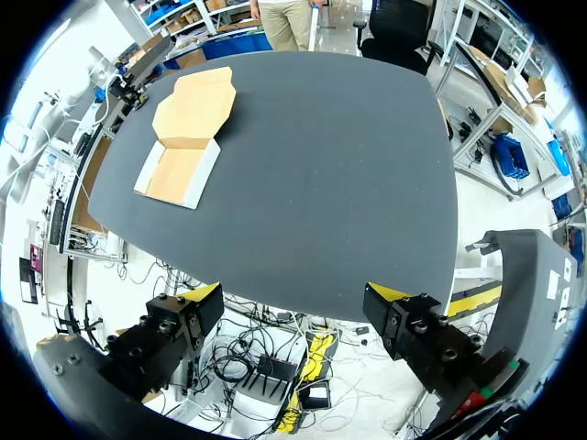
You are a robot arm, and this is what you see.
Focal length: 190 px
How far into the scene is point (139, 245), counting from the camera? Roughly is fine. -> About 35 centimetres
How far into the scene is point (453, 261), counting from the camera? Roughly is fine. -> About 26 centimetres
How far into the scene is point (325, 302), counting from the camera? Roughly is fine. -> About 28 centimetres
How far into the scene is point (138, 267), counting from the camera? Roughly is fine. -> About 116 centimetres
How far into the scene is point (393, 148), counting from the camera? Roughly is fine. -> About 33 centimetres
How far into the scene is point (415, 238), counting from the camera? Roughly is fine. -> About 28 centimetres
